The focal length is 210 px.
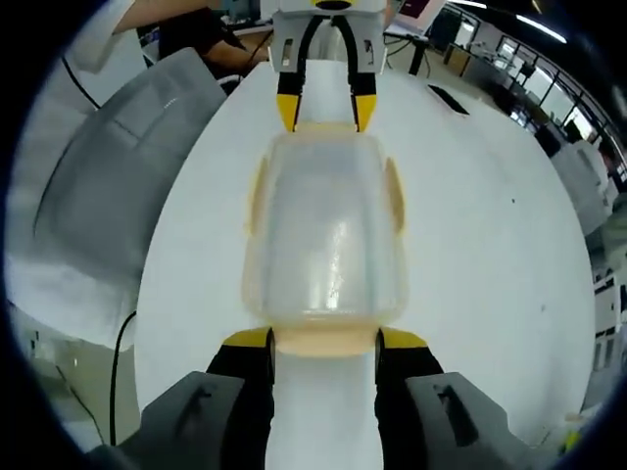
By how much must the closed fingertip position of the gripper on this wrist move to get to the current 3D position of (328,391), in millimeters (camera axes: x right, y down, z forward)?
(-4, 88, 29)

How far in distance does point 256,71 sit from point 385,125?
0.410 meters

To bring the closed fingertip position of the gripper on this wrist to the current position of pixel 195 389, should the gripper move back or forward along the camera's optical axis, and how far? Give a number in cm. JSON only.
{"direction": "back", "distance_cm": 8.0}

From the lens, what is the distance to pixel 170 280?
190 millimetres

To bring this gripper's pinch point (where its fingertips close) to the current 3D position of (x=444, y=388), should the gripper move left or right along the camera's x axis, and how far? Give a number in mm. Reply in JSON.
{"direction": "right", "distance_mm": 31}

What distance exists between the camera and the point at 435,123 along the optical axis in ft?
1.100

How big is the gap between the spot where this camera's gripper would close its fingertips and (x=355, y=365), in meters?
0.079

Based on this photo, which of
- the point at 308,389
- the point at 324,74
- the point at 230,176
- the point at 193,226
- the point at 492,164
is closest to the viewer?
the point at 308,389

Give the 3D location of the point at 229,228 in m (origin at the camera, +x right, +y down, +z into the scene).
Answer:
(-0.103, -0.011, 0.220)

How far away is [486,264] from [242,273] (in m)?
0.304

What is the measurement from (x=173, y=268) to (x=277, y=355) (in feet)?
0.500

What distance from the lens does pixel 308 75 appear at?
396 mm

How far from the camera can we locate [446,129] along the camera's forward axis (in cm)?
33.2

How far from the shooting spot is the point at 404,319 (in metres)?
0.187

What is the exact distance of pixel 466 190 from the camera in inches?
10.35

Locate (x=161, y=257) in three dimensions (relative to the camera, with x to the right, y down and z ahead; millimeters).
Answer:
(-196, 23, 200)

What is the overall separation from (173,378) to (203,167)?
0.281m

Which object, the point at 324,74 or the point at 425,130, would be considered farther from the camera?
the point at 324,74

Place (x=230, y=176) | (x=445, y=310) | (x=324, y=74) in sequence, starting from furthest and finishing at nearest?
(x=324, y=74), (x=230, y=176), (x=445, y=310)

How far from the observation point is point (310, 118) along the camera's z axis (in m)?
0.305

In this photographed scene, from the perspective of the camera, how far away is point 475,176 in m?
0.279

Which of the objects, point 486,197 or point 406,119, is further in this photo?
point 406,119

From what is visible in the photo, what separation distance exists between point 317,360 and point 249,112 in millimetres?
400

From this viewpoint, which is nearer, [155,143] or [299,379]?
[299,379]

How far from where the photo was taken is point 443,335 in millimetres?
179

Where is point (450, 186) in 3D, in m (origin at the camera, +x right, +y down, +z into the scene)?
(0.194, -0.078, 0.262)

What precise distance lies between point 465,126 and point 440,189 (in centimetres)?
28.2
